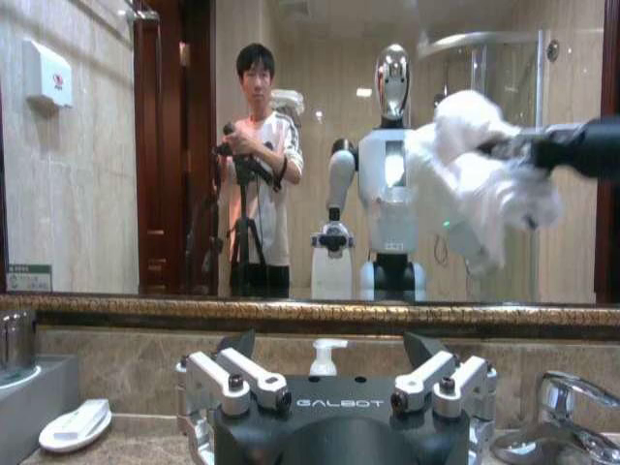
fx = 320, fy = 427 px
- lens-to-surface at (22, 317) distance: 54 cm
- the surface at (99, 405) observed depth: 56 cm
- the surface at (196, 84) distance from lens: 181 cm
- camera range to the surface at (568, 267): 185 cm
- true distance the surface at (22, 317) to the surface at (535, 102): 258 cm
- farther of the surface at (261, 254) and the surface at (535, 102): the surface at (535, 102)
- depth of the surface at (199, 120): 181 cm
